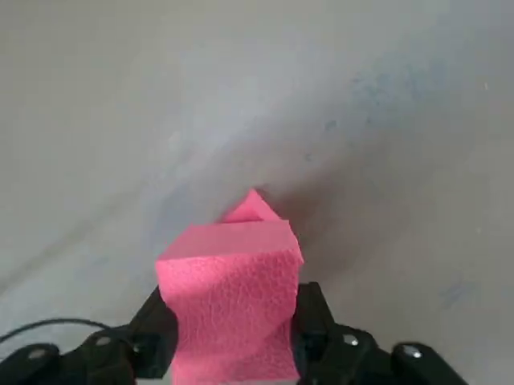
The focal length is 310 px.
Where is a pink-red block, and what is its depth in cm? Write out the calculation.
Pixel: (227, 276)
Endpoints: (160, 290), (297, 283)
Size in the image = sqrt((297 - 160)^2 + (290 - 283)^2) = 137 px
Real size ≈ 5.2 cm
Depth = focal length * real size / size in the image = 310 * 5.2 / 137 = 11.8 cm
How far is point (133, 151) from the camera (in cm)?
25.9
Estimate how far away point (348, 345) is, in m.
0.094
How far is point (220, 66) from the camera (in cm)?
24.7
